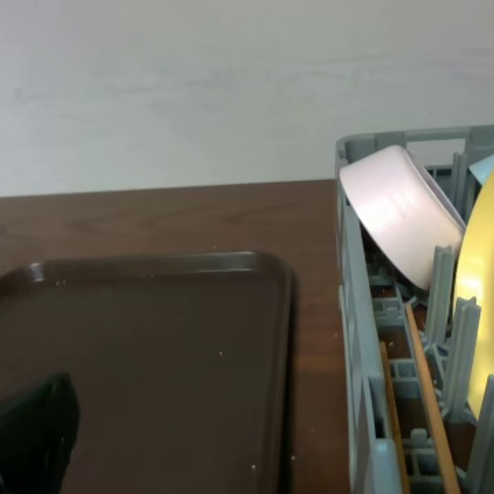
jaw tips to the grey rack at (372, 316) forward along the approach axis = 4.4 in
fingertip-to-grey rack at (372, 316) lateral offset = 1.6 in right
